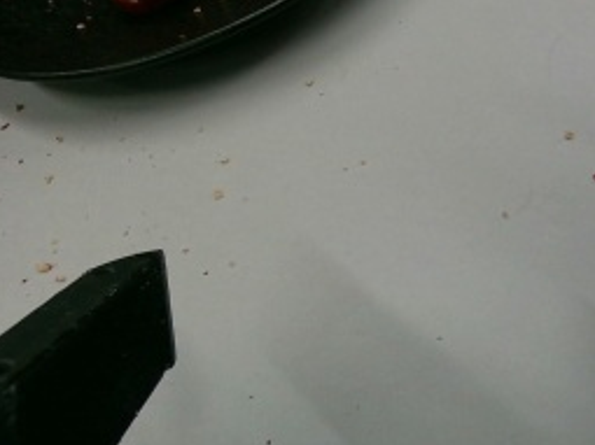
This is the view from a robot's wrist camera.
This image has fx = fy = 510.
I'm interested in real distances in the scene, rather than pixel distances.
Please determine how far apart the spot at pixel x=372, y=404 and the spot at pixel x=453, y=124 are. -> About 8.2cm.
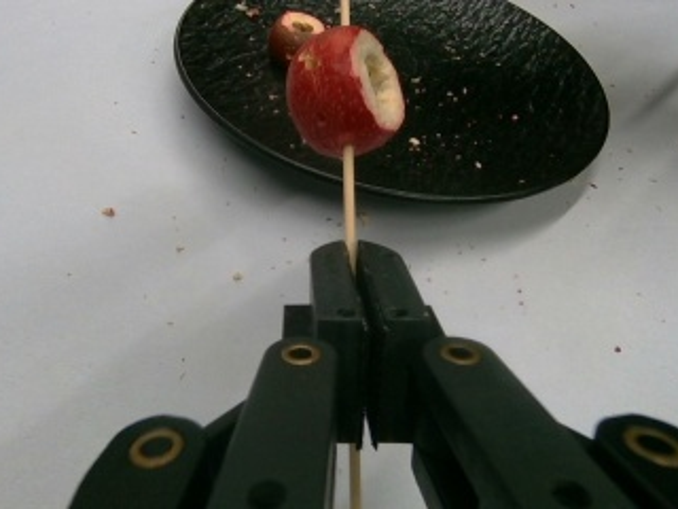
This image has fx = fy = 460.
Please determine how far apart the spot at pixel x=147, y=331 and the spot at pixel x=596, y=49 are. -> About 32.6cm.
